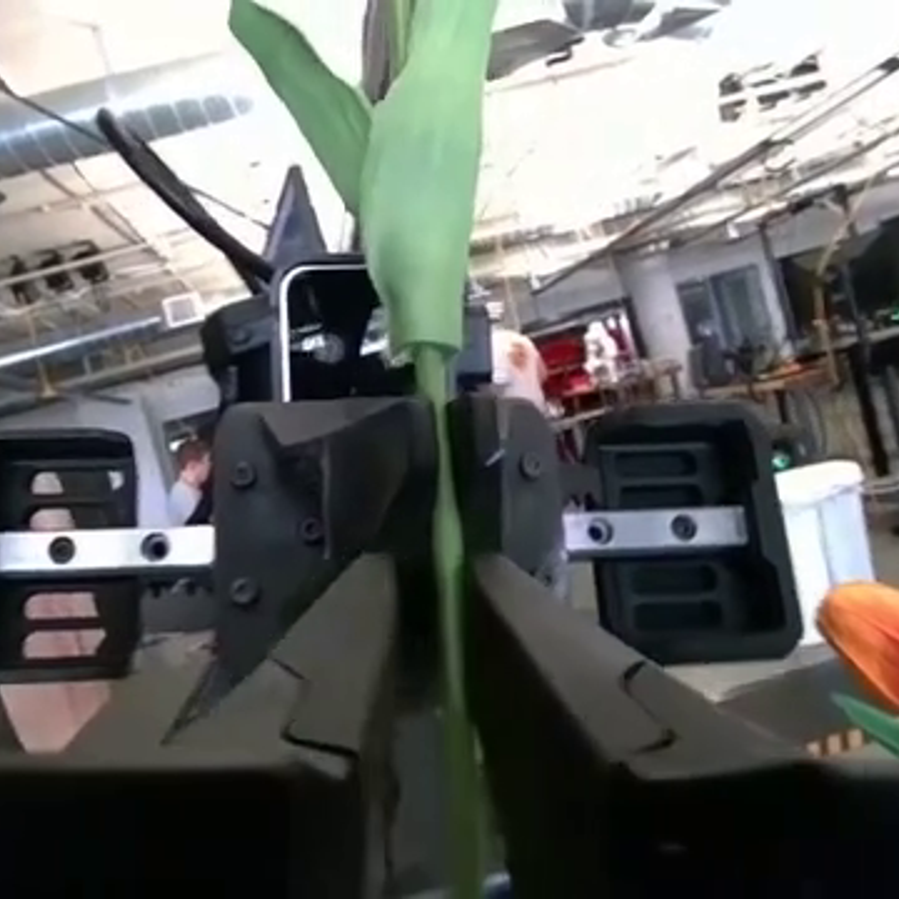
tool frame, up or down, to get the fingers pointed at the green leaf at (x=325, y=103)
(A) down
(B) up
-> B
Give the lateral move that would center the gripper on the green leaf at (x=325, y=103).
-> 0.6 inches to the left.
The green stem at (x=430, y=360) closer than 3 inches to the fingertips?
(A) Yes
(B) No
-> A
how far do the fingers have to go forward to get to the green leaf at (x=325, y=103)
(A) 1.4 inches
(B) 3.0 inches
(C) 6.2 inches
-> B
